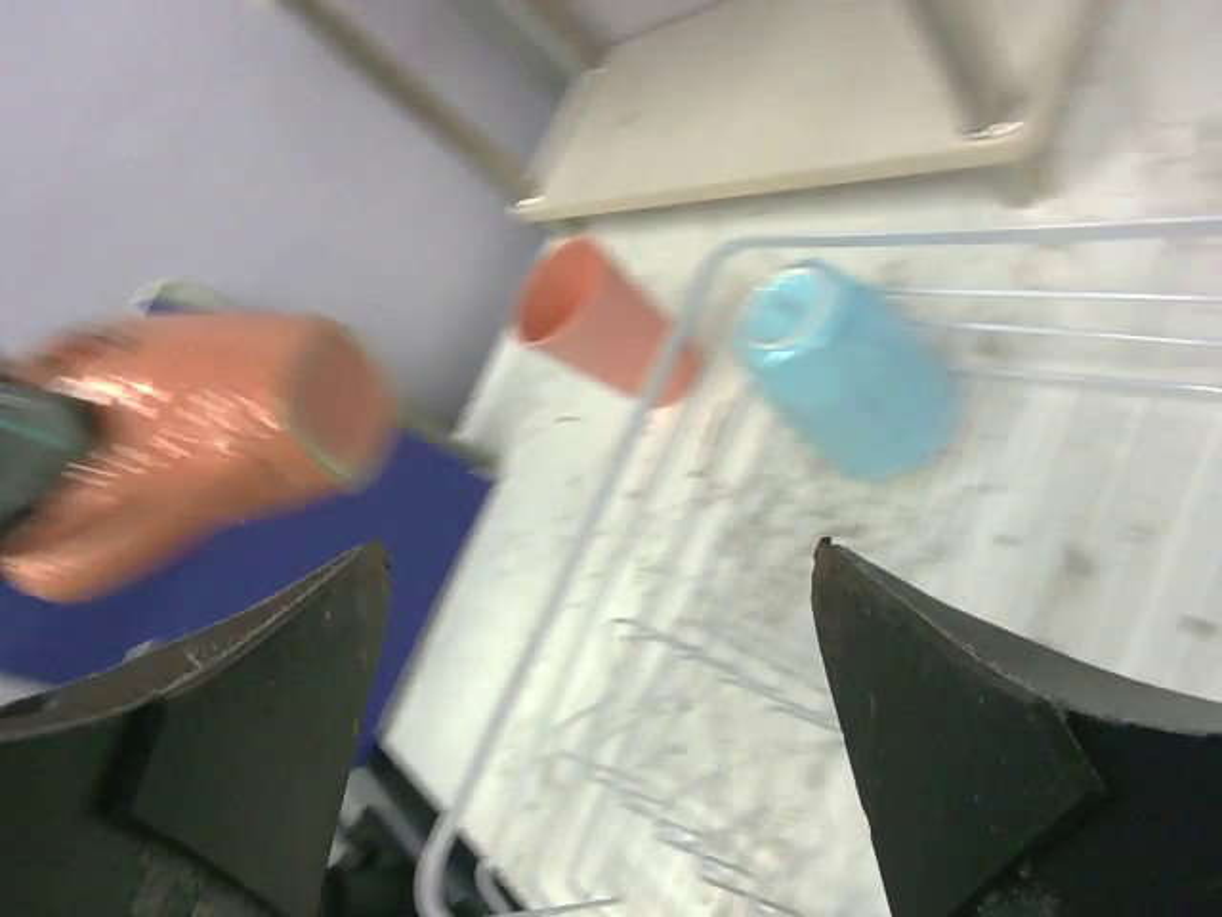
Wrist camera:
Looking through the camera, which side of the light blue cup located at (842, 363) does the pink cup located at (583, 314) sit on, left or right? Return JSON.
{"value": "left"}
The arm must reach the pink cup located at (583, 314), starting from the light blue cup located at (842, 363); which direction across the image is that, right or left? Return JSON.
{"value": "left"}
